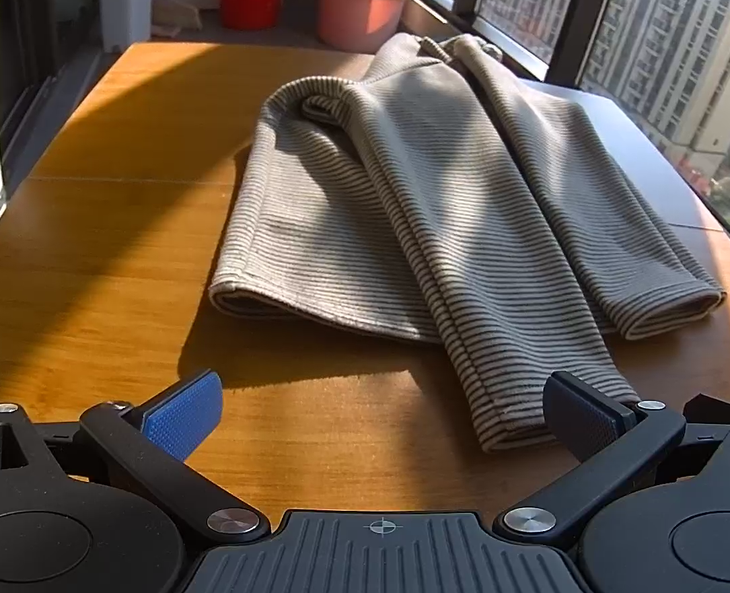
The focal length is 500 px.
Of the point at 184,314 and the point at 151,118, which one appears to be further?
the point at 151,118

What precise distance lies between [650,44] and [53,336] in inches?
55.44

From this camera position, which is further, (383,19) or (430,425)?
(383,19)

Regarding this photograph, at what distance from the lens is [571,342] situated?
0.261 meters

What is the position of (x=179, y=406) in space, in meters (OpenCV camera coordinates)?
(-0.044, 0.027, 0.113)

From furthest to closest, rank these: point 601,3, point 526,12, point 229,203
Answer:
point 526,12 > point 601,3 > point 229,203

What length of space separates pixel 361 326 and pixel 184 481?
18.1cm

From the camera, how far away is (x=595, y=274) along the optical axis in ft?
0.981

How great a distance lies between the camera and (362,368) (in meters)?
0.246

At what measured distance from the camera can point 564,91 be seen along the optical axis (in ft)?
1.842

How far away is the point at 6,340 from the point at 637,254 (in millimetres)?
403

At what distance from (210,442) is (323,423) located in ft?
0.167

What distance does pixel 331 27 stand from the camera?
186.7 cm

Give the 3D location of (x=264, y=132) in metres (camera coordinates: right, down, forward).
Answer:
(-0.075, -0.119, 0.351)

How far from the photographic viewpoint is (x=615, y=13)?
3.728ft

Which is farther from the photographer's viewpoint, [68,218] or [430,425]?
[68,218]

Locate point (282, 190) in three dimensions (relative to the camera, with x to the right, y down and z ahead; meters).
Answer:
(-0.054, -0.069, 0.324)

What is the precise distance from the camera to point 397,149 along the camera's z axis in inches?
12.98

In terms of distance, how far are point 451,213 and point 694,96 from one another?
1.089 metres

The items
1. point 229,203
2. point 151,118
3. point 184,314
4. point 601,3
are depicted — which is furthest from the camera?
point 601,3

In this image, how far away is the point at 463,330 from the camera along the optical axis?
246 mm

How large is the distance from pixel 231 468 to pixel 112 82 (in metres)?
0.398

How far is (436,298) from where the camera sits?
0.260 m
